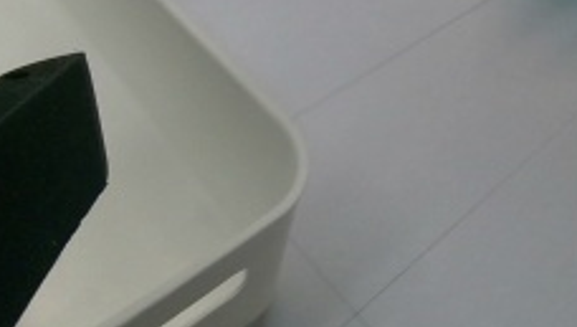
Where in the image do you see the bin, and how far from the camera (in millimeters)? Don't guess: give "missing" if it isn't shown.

(183, 120), 238mm

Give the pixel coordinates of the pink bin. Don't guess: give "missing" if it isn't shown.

missing

